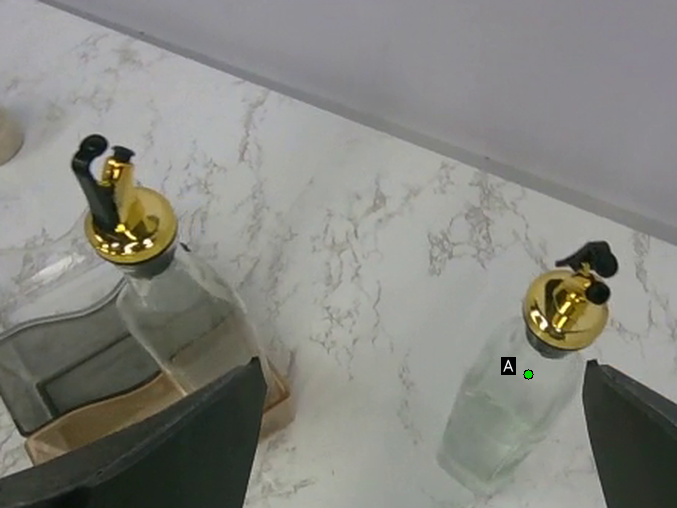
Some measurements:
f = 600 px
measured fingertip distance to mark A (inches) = 6
